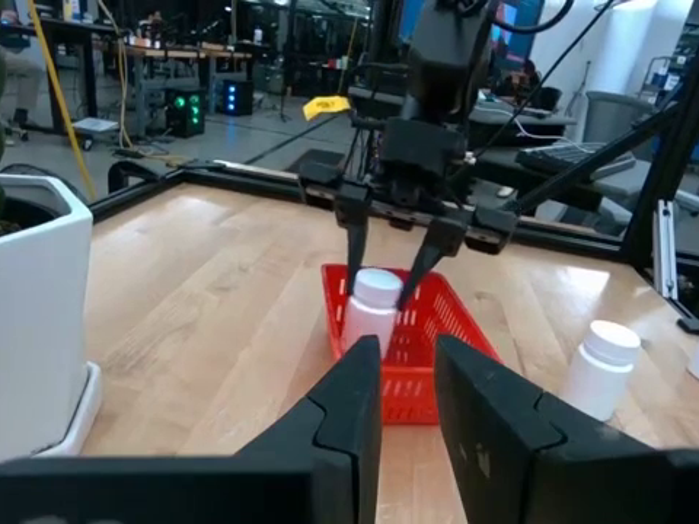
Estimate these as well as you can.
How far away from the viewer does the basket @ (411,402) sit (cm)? Close to 31.7 centimetres.
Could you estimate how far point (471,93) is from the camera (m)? It's roughly 0.372 metres from the lens.
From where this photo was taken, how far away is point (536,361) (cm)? It's roughly 42.7 centimetres from the lens.
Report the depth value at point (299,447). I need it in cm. It's about 5.9 centimetres away.
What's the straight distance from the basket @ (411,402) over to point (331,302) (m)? Straight line: 0.098 metres.
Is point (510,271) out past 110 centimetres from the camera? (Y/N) N
